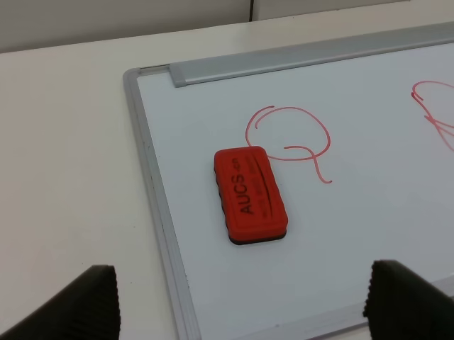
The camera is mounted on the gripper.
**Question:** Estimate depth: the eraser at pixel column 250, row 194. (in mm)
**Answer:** 433 mm or so.

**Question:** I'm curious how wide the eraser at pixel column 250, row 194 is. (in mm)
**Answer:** It's about 59 mm across.

